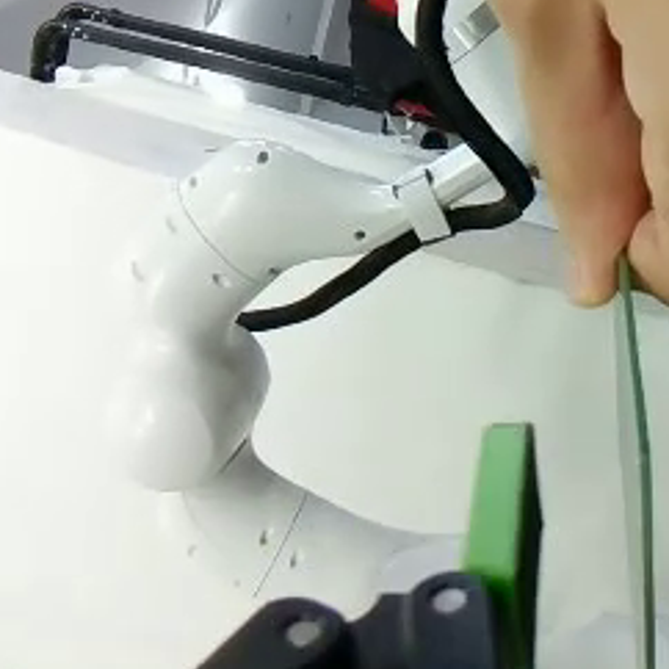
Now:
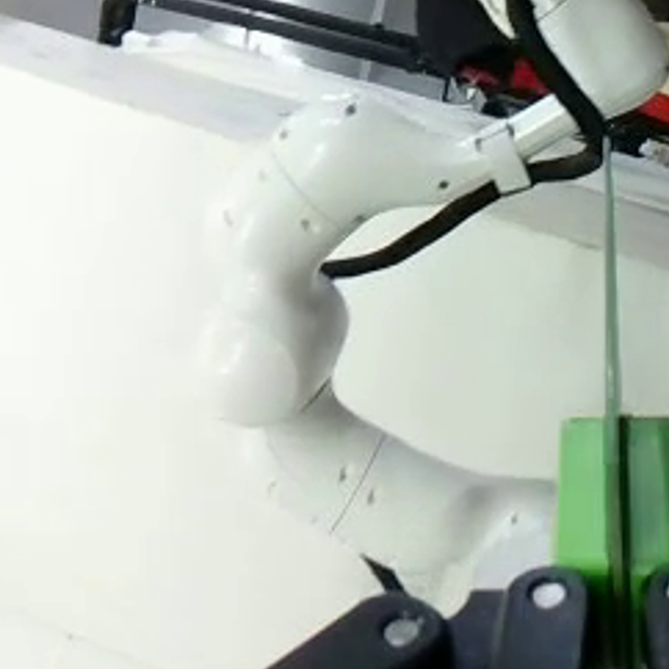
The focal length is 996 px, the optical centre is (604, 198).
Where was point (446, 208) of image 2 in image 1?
[365, 258]
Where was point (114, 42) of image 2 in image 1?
[47, 78]
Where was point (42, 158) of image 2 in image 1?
out of view
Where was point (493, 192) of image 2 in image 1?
[414, 240]
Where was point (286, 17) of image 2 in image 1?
[220, 51]
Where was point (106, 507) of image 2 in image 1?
[48, 549]
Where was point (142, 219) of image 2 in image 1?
[74, 258]
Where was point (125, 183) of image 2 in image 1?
[57, 222]
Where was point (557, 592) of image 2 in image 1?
on the gripper
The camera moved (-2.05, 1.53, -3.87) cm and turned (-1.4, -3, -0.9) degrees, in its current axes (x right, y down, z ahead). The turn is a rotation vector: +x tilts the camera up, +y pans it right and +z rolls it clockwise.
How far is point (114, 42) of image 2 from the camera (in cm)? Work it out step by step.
In image 1: (47, 78)
Lens distortion: too large to triangulate
Depth ~ 208.0 cm
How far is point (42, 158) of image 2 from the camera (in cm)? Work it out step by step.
In image 1: out of view, so can't triangulate
Depth ~ 190.3 cm
